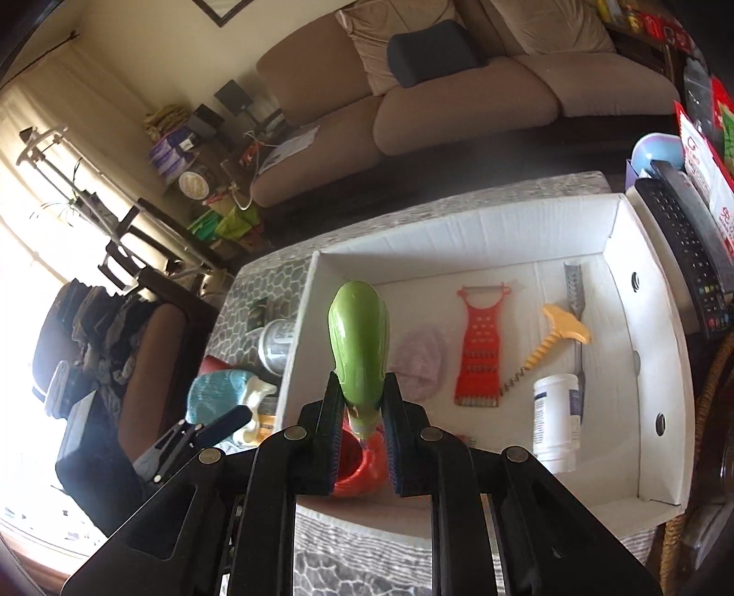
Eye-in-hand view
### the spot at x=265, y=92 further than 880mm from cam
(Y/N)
Y.

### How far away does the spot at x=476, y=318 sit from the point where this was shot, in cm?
31.7cm.

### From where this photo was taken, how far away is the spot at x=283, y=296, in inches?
21.4in.

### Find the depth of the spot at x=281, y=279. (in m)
0.577m.

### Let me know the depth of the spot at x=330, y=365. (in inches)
13.5in.

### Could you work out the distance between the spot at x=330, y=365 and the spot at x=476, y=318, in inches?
7.4in.

